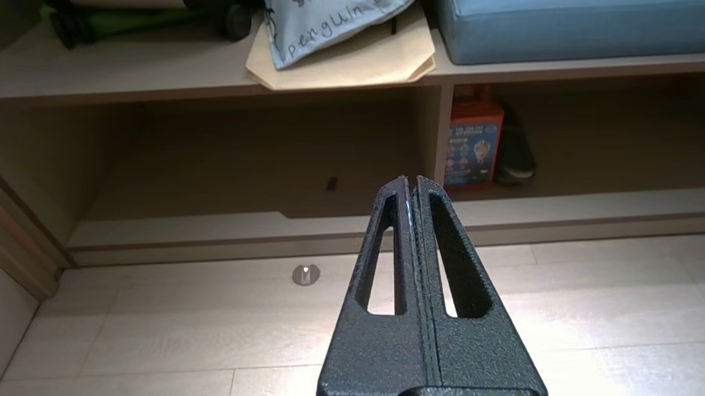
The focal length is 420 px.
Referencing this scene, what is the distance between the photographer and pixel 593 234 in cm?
90.4

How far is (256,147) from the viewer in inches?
44.06

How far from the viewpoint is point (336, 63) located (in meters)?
0.671

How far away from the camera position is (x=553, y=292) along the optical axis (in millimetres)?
839

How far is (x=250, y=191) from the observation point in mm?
1005

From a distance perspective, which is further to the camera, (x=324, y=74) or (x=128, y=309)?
(x=128, y=309)

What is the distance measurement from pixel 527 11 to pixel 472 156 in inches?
13.41

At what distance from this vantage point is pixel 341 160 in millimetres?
1065

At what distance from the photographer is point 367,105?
1223mm

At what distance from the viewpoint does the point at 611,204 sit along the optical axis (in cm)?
89.2

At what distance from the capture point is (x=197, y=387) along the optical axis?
0.761 meters

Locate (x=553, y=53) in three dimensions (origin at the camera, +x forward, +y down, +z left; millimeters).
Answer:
(641, -224, -312)

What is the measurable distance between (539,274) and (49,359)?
0.986 m

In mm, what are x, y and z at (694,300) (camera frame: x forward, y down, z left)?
(800, 205, -684)

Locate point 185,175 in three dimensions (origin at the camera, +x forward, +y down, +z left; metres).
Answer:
(1.061, -0.057, 0.407)

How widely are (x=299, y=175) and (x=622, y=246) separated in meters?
0.755

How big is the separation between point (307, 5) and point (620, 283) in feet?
2.643

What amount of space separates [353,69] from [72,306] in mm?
763

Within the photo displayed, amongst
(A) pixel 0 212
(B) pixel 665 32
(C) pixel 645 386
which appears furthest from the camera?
(A) pixel 0 212

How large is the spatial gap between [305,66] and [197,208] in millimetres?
469

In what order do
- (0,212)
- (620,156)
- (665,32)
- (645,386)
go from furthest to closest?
(620,156) > (0,212) > (645,386) > (665,32)

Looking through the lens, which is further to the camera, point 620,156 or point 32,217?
point 620,156

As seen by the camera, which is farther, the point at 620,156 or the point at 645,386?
the point at 620,156
